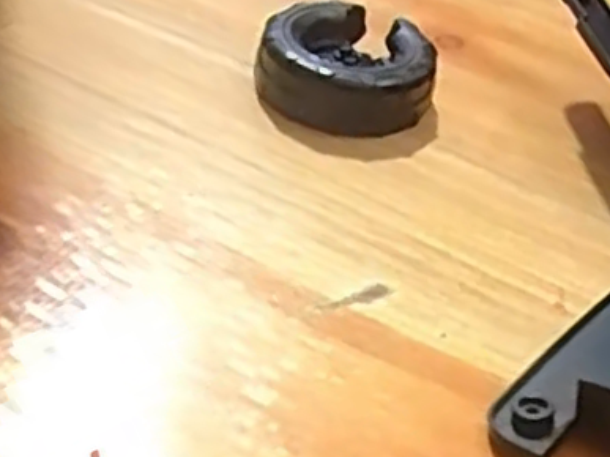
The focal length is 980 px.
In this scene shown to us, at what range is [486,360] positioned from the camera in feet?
0.64

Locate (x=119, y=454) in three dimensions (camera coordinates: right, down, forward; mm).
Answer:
(-32, 39, 166)

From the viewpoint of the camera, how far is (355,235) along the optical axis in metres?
0.22

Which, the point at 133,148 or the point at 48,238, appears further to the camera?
the point at 133,148

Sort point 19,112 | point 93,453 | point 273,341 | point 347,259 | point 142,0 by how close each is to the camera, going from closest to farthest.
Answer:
point 93,453, point 273,341, point 347,259, point 19,112, point 142,0

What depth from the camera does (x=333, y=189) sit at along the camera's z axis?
0.767 ft

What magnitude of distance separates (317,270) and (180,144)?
0.174ft

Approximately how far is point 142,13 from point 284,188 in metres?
0.09

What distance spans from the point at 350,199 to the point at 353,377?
57 mm

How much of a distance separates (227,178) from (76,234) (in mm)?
41

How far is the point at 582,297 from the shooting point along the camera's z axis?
0.21 m

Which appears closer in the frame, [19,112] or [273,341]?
[273,341]

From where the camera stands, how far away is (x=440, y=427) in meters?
0.18

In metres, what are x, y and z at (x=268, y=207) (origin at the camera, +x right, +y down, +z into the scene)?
(-0.008, -0.005, 0.225)

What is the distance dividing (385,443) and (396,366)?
1.9 centimetres

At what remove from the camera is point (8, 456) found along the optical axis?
0.526 ft

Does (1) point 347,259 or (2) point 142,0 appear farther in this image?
(2) point 142,0

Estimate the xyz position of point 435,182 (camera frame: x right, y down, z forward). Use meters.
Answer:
(0.032, -0.011, 0.243)

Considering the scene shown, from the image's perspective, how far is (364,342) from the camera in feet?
0.64

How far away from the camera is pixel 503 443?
17.8cm

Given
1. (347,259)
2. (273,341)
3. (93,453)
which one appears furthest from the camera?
(347,259)

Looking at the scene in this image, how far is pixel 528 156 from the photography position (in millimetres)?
257

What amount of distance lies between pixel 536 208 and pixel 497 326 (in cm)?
4.6
